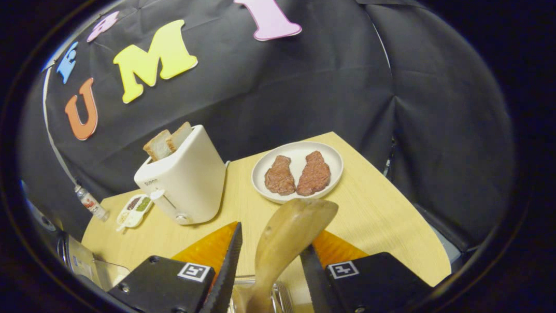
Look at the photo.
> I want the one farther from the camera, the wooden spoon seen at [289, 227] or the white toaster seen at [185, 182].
The white toaster is the farther one.
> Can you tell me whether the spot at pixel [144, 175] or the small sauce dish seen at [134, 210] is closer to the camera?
That's the spot at pixel [144, 175].
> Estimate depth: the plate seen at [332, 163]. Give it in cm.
Somewhere near 37.1 centimetres.
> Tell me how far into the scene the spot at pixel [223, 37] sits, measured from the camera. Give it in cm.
Depth: 41.3 centimetres.
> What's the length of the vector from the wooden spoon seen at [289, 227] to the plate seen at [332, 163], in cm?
31.3 centimetres or so.
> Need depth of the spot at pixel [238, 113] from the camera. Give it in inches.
Its depth is about 21.9 inches.
